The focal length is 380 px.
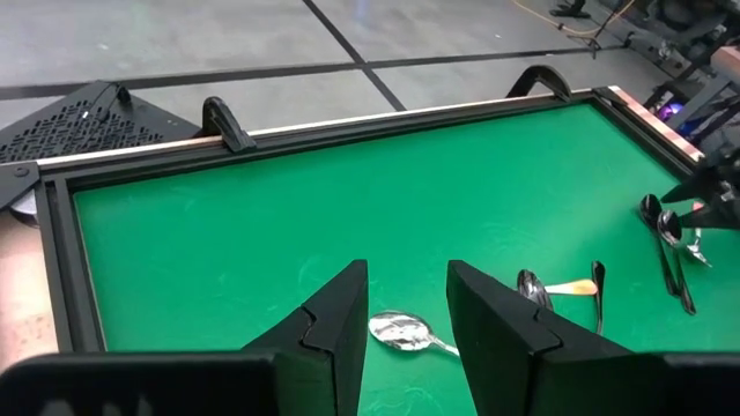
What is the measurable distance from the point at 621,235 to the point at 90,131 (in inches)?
34.54

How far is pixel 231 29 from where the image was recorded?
1993mm

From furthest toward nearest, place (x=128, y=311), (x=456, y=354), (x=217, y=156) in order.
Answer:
1. (x=217, y=156)
2. (x=456, y=354)
3. (x=128, y=311)

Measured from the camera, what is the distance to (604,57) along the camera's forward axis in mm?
3478

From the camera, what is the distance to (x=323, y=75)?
196.7 cm

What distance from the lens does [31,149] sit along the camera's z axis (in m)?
0.605

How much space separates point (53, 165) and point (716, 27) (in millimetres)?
4535

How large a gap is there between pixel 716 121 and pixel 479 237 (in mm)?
2720

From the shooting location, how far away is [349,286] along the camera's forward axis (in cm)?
8.6

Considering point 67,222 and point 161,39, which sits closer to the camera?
point 67,222

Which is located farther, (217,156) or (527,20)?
(527,20)

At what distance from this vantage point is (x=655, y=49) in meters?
3.617

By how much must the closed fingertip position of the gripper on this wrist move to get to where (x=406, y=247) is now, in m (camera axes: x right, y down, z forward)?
(0.023, 0.017, 0.268)

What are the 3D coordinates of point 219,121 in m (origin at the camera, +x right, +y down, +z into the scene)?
(-0.156, -0.091, 0.376)

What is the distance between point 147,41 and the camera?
174.2 cm

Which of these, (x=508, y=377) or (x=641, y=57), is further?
(x=641, y=57)

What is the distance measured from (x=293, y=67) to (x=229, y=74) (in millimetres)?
330

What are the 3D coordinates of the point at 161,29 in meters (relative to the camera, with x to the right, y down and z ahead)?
(-1.049, -0.899, 1.828)

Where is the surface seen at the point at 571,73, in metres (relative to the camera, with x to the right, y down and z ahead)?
(1.591, -1.113, 2.989)

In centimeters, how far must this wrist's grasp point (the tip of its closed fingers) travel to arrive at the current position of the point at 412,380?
21.8

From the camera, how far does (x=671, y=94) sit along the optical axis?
7.349 feet

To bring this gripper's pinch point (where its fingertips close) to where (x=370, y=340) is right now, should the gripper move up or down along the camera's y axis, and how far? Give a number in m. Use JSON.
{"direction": "down", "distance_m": 0.086}

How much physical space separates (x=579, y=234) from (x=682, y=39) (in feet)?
13.866

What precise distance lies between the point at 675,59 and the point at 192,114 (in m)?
4.251

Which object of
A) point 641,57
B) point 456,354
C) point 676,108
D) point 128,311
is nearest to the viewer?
point 128,311

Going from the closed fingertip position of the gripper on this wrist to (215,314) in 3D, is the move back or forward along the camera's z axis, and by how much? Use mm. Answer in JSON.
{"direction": "forward", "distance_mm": 171}

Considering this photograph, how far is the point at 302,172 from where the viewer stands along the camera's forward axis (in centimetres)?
39.7
